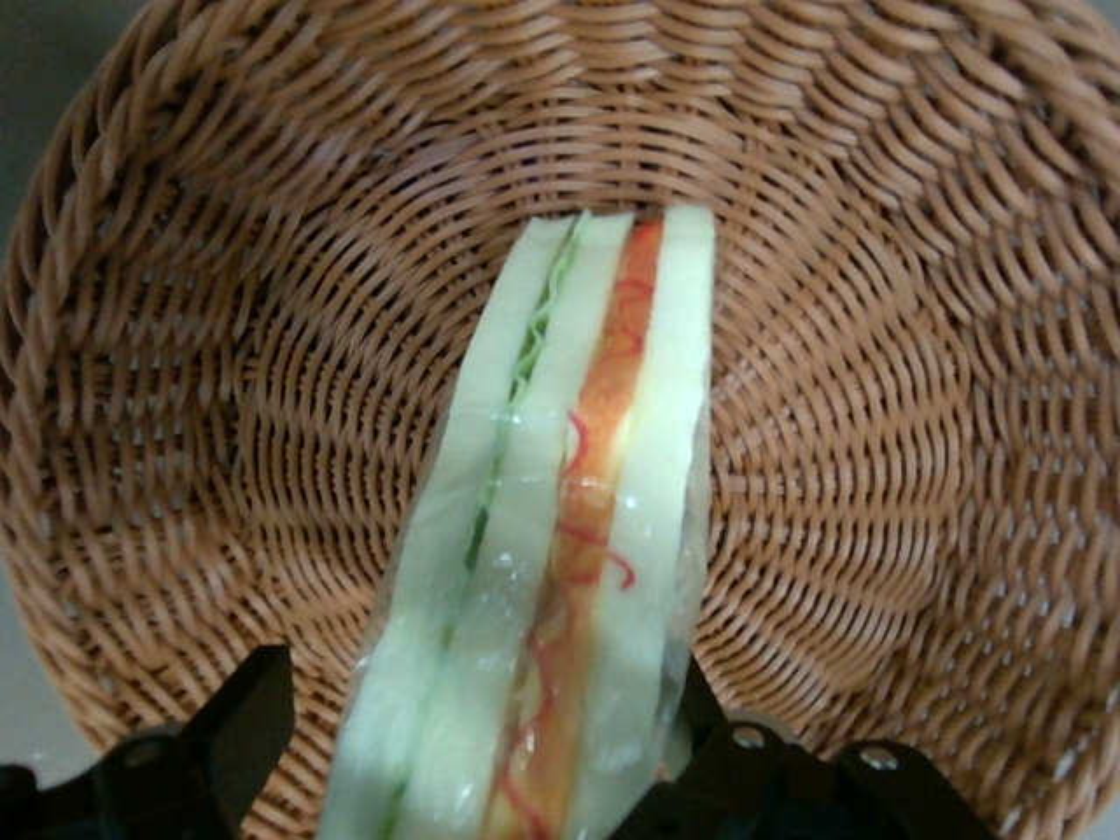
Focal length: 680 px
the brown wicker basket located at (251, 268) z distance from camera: 18.1 cm
